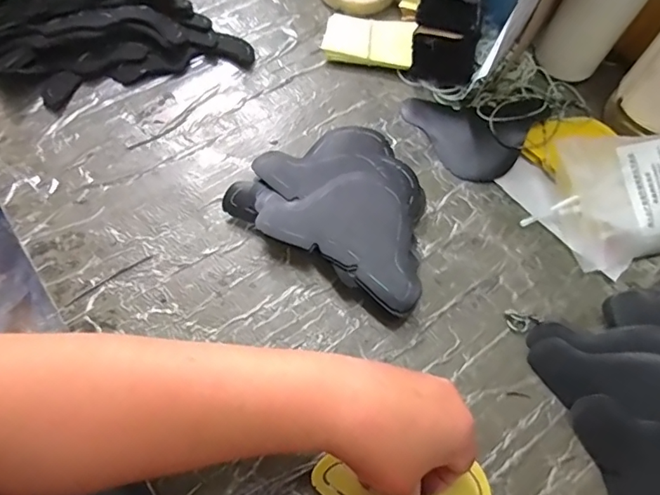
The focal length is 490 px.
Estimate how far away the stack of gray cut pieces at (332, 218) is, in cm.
41.8
